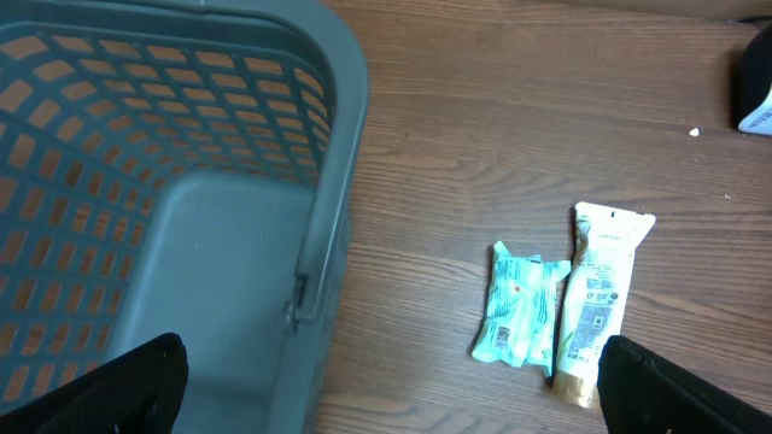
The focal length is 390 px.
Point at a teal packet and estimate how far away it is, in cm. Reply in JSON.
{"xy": [519, 324], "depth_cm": 40.0}
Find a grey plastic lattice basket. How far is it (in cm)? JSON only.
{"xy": [183, 103], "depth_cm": 31.7}
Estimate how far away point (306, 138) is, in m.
0.335
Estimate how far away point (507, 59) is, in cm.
51.5
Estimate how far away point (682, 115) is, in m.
0.481
